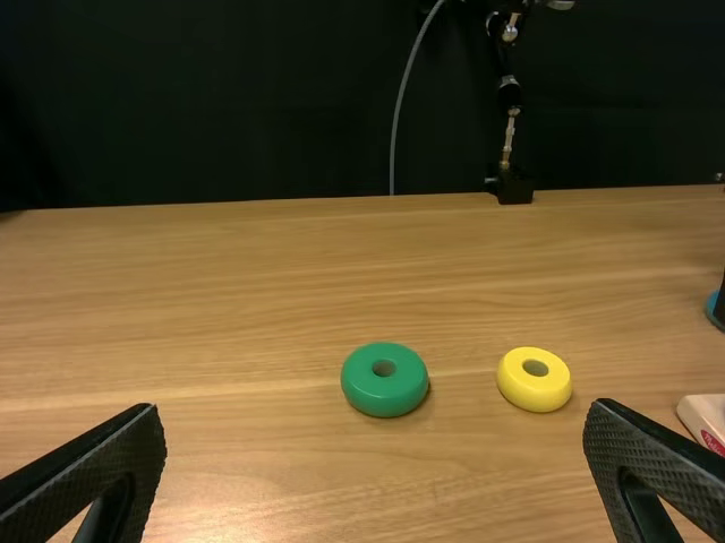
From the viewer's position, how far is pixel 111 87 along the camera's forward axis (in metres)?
0.593

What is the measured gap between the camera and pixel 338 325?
364 mm

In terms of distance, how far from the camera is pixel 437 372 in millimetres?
317

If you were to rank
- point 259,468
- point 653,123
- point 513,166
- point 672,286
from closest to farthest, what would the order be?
point 259,468
point 672,286
point 513,166
point 653,123

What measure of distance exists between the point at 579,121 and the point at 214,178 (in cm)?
57.1

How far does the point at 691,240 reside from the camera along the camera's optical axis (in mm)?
504

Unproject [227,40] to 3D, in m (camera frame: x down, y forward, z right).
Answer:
(-0.303, 0.579, -0.184)

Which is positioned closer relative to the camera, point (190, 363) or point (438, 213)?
point (190, 363)

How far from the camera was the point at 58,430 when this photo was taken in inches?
10.66

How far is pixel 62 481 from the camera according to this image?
60 millimetres

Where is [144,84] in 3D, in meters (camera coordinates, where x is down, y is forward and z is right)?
(-0.251, 0.595, -0.301)

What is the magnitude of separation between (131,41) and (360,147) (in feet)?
1.087

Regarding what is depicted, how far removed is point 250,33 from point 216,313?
0.404 meters

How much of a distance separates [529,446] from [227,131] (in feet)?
1.858

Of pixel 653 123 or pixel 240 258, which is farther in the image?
pixel 653 123

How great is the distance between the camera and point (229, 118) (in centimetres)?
62.7

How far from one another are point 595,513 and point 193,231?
0.465 metres

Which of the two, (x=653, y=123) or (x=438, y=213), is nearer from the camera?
(x=438, y=213)

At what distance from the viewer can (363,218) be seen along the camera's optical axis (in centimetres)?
55.0

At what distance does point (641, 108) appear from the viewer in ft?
2.249

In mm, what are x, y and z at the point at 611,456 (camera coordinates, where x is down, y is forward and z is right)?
(31, 72, 40)

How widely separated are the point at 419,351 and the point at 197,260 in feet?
0.841

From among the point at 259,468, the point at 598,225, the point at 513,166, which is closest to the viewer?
the point at 259,468
